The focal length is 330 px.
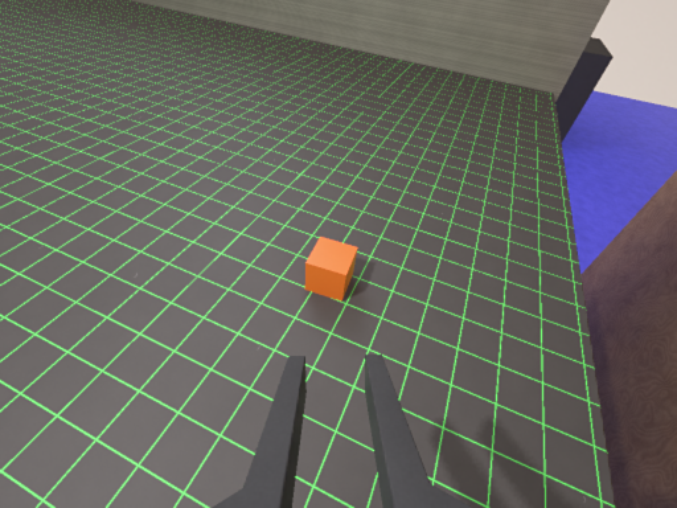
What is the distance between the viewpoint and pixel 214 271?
277mm

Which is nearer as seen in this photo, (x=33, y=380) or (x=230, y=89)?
(x=33, y=380)

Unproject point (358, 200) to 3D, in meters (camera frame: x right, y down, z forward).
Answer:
(0.023, -0.059, 0.367)

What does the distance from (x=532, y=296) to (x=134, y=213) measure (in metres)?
0.374

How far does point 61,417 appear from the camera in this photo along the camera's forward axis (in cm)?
19.1

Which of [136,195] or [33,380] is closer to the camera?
[33,380]

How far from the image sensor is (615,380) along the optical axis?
668 mm

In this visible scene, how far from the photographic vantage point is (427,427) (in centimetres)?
20.5

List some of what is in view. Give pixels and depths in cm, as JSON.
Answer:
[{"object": "block", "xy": [329, 267], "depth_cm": 24.8}]

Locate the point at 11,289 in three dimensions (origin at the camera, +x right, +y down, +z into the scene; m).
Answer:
(-0.244, 0.026, 0.248)

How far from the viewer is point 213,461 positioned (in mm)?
183

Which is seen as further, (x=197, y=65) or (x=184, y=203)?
(x=197, y=65)

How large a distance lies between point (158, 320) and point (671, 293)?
0.829m

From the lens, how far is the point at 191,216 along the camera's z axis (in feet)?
1.061

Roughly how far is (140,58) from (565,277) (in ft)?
2.510

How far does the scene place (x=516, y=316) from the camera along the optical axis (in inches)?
10.72

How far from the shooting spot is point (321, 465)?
0.611 ft

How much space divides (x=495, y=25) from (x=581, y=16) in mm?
145
